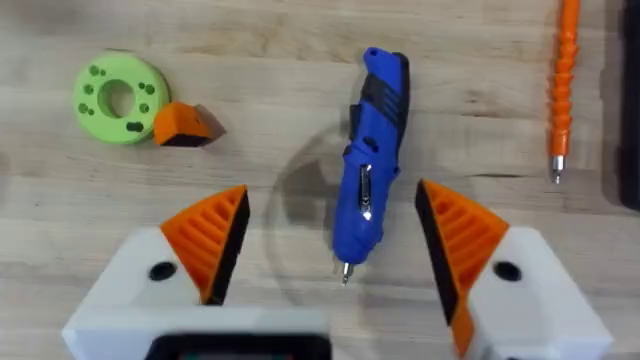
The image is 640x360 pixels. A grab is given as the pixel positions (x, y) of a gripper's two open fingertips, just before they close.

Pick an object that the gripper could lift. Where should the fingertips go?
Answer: [[138, 129], [216, 122]]

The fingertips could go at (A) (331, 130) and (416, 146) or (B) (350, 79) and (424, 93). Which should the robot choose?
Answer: A

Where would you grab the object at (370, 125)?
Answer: [[331, 169], [407, 179]]

